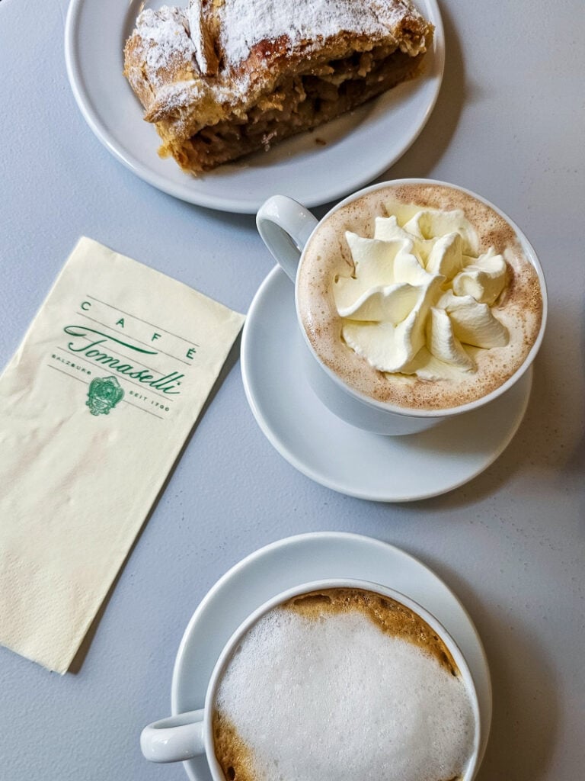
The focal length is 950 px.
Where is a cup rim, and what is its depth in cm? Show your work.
Pixel: (447, 409)
Edge pixels: (404, 180), (456, 414)
Span in pixels = √((456 − 404)² + (414 − 180)²) = 240 px
Physical span ≈ 9.9 cm
Depth = focal length × physical span / span in pixels = 950 × 9.9 / 240 = 39.2 cm
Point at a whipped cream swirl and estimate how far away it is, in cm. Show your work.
Pixel: (421, 296)
Edge pixels: (402, 372), (442, 210)
Span in pixels = √((442 − 402)² + (372 − 210)²) = 167 px
Physical span ≈ 7.1 cm
Depth = focal length × physical span / span in pixels = 950 × 7.1 / 167 = 40.4 cm
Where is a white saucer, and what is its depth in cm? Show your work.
Pixel: (353, 445)
Edge pixels: (241, 362), (477, 473)
Span in pixels = √((477 − 241)² + (473 − 362)²) = 261 px
Physical span ≈ 12.6 cm
Depth = focal length × physical span / span in pixels = 950 × 12.6 / 261 = 45.9 cm
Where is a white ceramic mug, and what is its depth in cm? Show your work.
Pixel: (326, 385)
Edge pixels: (272, 197), (448, 416)
Span in pixels = √((448 − 272)² + (416 − 197)²) = 281 px
Physical span ≈ 12.3 cm
Depth = focal length × physical span / span in pixels = 950 × 12.3 / 281 = 41.6 cm
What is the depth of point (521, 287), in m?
0.405
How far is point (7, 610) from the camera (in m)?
0.446
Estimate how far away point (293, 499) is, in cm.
47.4
